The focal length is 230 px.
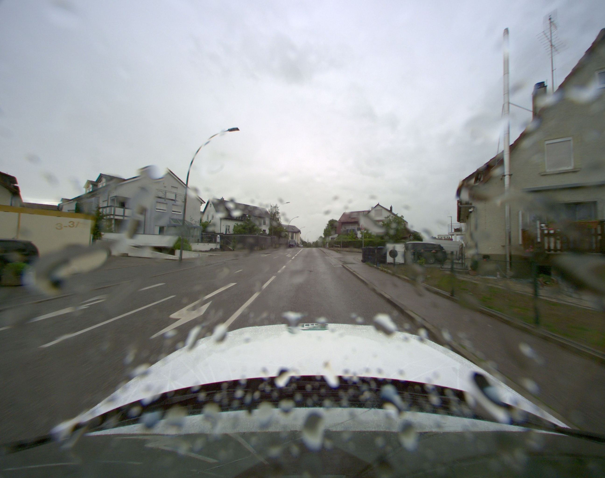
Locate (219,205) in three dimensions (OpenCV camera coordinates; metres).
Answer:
(-19.92, -7.20, 51.37)

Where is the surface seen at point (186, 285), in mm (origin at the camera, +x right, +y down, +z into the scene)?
(-4345, 1690, 8160)

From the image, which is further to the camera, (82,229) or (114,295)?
(82,229)

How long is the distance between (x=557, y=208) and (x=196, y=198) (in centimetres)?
3620

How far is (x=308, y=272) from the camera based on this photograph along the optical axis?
10987 millimetres

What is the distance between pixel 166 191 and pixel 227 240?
12.5m

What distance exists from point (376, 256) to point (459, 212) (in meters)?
7.04

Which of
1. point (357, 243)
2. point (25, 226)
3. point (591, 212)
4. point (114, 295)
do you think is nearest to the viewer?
point (114, 295)

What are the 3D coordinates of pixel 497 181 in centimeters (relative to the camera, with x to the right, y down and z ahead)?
(890, -261, 1057)

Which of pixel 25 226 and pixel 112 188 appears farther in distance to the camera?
pixel 112 188

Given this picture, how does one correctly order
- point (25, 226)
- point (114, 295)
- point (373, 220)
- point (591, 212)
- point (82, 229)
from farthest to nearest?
point (373, 220)
point (82, 229)
point (25, 226)
point (591, 212)
point (114, 295)

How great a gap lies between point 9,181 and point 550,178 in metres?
47.9

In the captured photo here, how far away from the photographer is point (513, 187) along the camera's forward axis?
1024 cm

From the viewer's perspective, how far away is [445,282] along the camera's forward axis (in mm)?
8138

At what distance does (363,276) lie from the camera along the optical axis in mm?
9056

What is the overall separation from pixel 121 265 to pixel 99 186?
24.5 meters

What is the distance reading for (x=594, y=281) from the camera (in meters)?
7.30

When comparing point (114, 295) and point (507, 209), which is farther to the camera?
point (507, 209)

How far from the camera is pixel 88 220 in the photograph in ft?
49.9

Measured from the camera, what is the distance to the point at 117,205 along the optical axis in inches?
1073

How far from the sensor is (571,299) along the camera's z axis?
248 inches

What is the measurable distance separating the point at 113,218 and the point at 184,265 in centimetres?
1712

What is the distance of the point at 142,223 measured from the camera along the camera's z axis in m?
27.7
